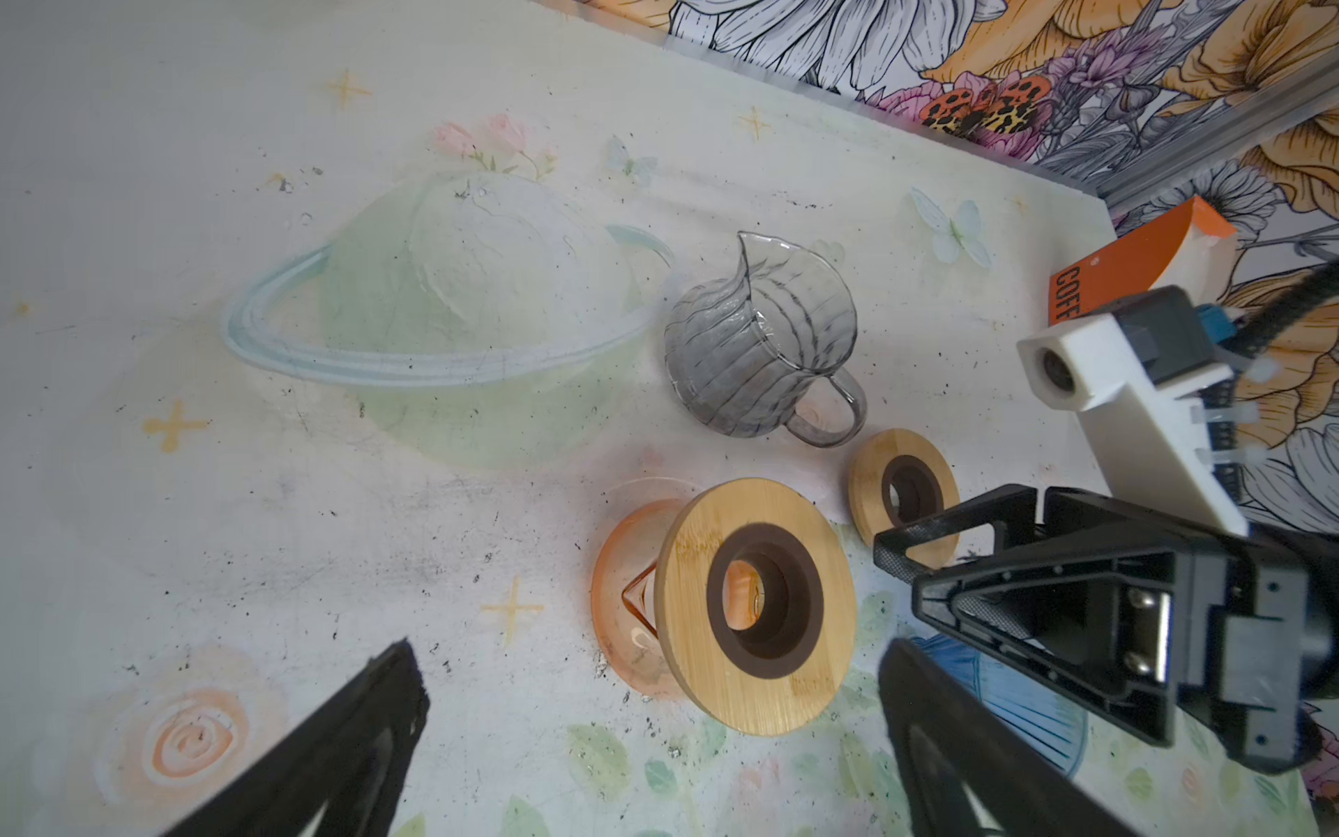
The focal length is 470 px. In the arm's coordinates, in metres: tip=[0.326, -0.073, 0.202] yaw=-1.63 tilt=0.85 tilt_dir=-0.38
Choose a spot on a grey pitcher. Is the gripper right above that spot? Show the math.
Grey pitcher: at (760, 333)
Going straight down, the gripper lands at: (532, 611)
Offset right in the picture ≈ 0.100 m
Offset up in the picture ≈ 0.134 m
Picture right, in the arm's axes = (cos(yaw), sin(yaw)) = (cos(-1.63), sin(-1.63)) = (-0.059, -0.998)
Picture up, in the arm's axes = (-sin(yaw), cos(yaw)) = (0.998, -0.059)
Move = offset right · picture right + offset up · picture up = 0.100 · (-0.059, -0.998) + 0.134 · (0.998, -0.059) = (0.128, -0.108) m
Target = tip + move = (0.326, -0.073) + (0.128, -0.108) = (0.454, -0.181) m
Distance to move = √(0.128² + (-0.108)²) = 0.167 m
Lined up (within 0.02 m)? 0.167 ≥ 0.02, so no
